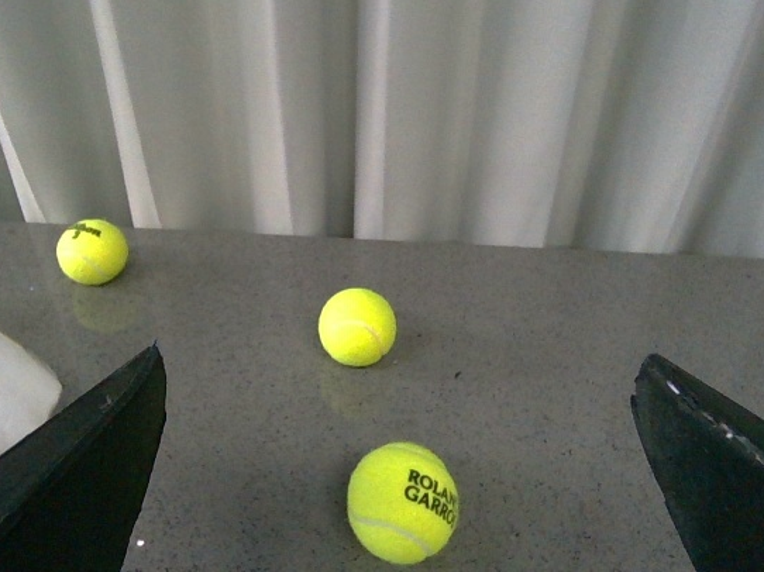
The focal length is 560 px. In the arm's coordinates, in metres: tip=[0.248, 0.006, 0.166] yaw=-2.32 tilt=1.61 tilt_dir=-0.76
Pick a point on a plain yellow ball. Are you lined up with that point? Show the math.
Plain yellow ball: pixel (358, 324)
Spot straight below the gripper: below the image
Offset right in the image ~ -0.001 m
Offset up in the image ~ 0.299 m
Image right, in the arm's axes = (cos(yaw), sin(yaw)) = (cos(-2.32), sin(-2.32)) = (-0.681, -0.732)
Image up, in the arm's axes = (-sin(yaw), cos(yaw)) = (0.732, -0.681)
Move = offset right * image right + offset up * image up = -0.001 * (-0.681, -0.732) + 0.299 * (0.732, -0.681) = (0.220, -0.203) m
Goal = tip + move = (0.248, 0.006) + (0.220, -0.203) = (0.468, -0.197) m
Length of the move = sqrt(0.220**2 + (-0.203)**2) = 0.299 m
Lined up (within 0.02 m)? 0.299 >= 0.02, so no
